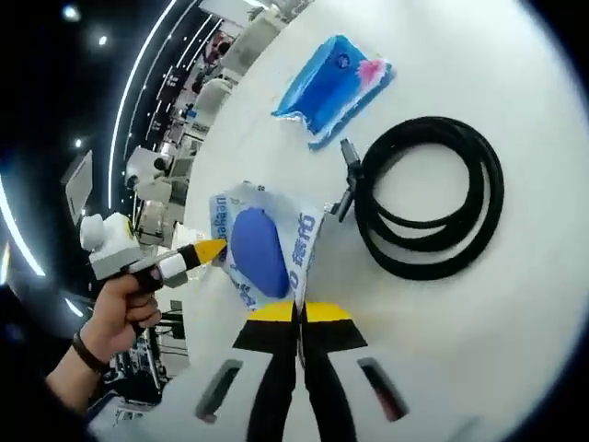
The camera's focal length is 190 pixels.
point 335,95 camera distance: 17.7 cm
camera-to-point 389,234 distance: 11.1 cm
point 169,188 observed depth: 280.4 cm
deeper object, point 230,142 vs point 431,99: point 230,142
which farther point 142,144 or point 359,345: point 142,144
